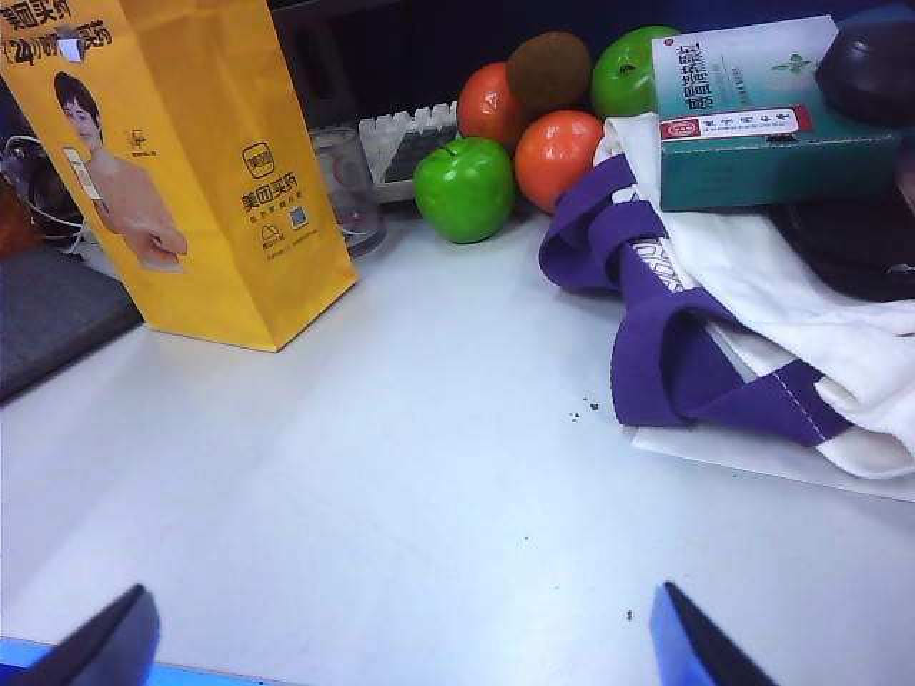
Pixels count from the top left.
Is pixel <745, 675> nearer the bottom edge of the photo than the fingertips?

Yes.

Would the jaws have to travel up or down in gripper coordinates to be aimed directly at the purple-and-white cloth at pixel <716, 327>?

Down.

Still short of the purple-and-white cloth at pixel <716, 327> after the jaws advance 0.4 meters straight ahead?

No.

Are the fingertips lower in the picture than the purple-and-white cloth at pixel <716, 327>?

Yes.

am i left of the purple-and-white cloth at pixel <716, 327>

Yes.

